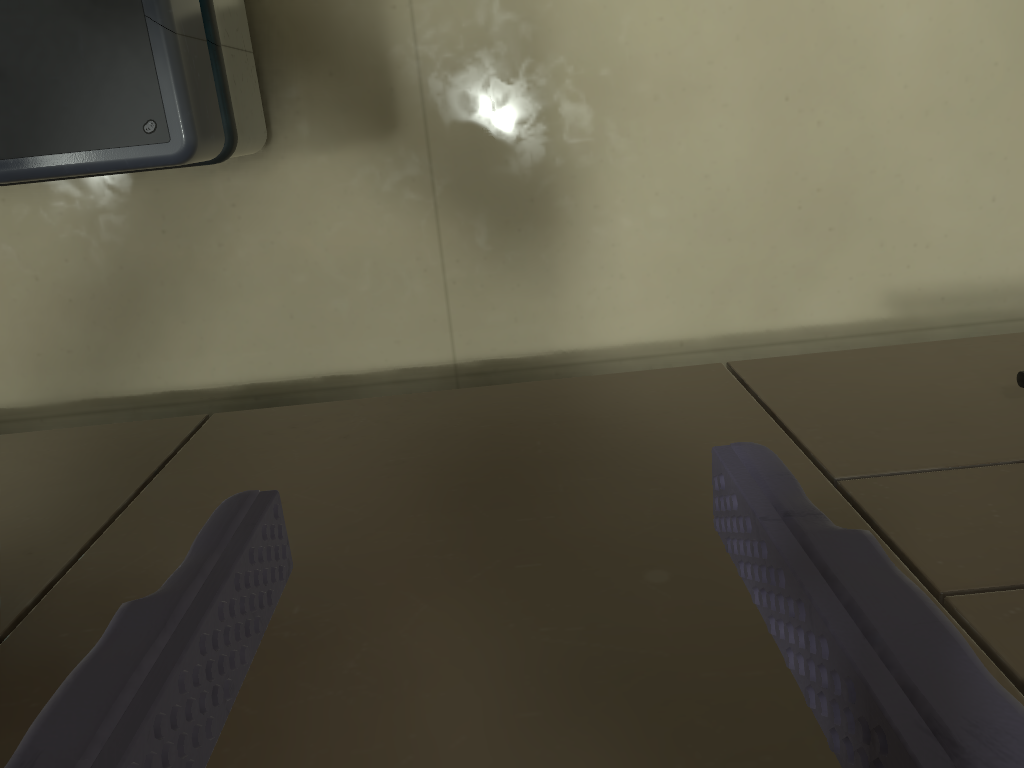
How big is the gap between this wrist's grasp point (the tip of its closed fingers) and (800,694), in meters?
0.27

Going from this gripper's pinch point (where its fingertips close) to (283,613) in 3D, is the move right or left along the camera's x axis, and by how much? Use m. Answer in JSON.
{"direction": "left", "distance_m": 0.124}

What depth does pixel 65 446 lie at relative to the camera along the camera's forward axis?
0.80 meters

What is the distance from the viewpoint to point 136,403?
1010 millimetres

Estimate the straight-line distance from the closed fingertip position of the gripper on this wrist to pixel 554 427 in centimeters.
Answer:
55.8

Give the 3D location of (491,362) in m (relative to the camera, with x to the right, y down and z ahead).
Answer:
(-0.024, -0.025, 1.004)

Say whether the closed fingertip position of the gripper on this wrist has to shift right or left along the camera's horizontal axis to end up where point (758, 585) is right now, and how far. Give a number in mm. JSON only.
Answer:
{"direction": "right", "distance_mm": 41}

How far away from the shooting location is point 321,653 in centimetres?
44.5

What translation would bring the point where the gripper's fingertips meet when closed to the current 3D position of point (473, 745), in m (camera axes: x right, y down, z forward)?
(-0.014, 0.129, 0.203)

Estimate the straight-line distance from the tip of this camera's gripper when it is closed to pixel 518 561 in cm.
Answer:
35.8

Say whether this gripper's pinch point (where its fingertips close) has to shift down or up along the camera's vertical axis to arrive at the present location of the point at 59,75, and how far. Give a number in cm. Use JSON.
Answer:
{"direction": "up", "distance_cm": 25.6}

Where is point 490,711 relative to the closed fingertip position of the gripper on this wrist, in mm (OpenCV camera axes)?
(-7, 122, 223)

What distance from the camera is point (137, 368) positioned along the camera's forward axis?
3.273ft

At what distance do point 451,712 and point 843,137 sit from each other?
0.78 metres

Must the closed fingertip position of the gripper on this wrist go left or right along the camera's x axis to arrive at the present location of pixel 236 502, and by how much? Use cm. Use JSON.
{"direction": "left", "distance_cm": 4.7}

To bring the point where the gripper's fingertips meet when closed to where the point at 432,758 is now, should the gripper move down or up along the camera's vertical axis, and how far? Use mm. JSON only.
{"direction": "down", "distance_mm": 133}

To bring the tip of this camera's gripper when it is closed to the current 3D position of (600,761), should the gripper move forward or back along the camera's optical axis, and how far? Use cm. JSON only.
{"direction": "forward", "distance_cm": 18.6}

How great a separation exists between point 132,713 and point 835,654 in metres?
0.08

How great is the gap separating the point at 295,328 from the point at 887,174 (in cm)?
67.4

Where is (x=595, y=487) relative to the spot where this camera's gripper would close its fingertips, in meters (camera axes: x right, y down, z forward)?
(0.060, 0.048, 0.437)
